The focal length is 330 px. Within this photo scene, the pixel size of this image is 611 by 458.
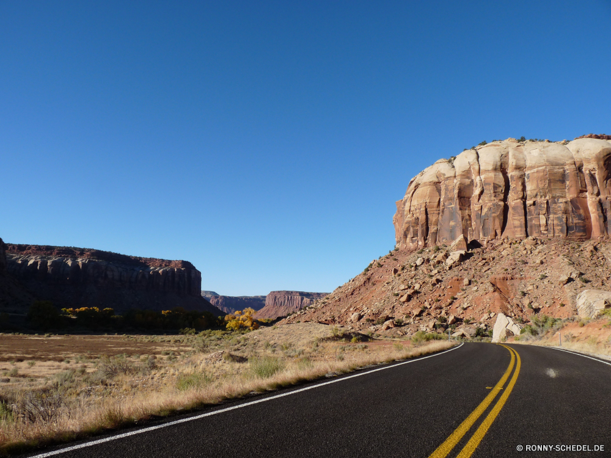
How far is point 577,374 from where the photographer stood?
984 cm

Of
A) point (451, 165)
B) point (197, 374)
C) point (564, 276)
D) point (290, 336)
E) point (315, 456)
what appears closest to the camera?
point (315, 456)

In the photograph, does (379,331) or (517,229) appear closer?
(379,331)

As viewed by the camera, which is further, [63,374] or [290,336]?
[290,336]

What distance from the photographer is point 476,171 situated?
6856 cm

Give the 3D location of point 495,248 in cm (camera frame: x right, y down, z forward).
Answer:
(3510, 355, 6100)

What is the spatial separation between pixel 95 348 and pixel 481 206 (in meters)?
67.1

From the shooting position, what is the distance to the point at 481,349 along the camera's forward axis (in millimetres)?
19656

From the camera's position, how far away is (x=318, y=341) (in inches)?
1288

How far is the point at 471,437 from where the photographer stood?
446cm

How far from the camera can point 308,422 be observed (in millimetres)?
5148

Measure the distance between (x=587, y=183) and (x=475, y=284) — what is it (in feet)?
95.5

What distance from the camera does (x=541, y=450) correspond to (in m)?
4.13

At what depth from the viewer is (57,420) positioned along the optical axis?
5305 mm

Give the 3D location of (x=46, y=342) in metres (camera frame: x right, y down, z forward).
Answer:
(-32.69, 14.36, 41.69)

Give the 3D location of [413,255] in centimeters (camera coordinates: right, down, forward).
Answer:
(2294, 565, 7038)

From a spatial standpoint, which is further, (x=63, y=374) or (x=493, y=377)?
(x=63, y=374)

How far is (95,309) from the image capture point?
7850 cm

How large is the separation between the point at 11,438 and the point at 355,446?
182 inches

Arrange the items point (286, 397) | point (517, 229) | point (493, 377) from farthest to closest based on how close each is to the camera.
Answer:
1. point (517, 229)
2. point (493, 377)
3. point (286, 397)

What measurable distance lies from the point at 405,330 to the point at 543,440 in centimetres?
4800

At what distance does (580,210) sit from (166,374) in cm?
6951

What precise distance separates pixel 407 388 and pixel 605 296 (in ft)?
131
